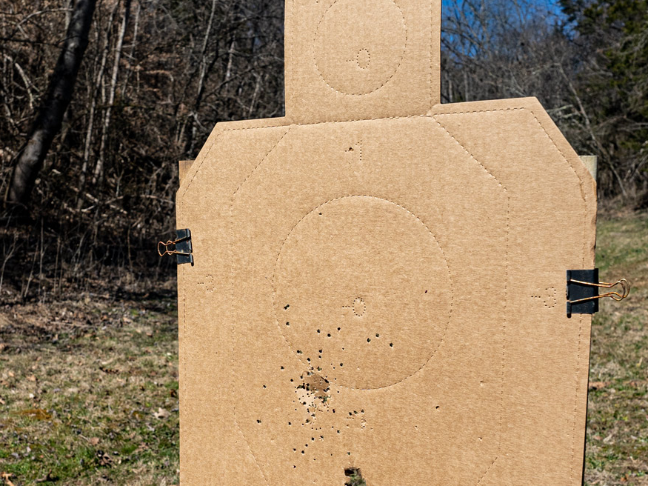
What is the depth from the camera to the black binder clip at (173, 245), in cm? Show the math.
Edges: (177, 229), (177, 264)
Physical size across the view ≈ 8.1 cm
Size in the image = 264 − 229 = 35 px
Focal length ≈ 750 px
Depth = focal length × physical size / size in the image = 750 × 8.1 / 35 = 173.6 cm
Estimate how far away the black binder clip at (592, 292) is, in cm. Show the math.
Edges: (566, 290), (629, 290)
Physical size across the view ≈ 11.4 cm
Size in the image = 629 − 566 = 63 px
Depth = focal length × physical size / size in the image = 750 × 11.4 / 63 = 135.7 cm
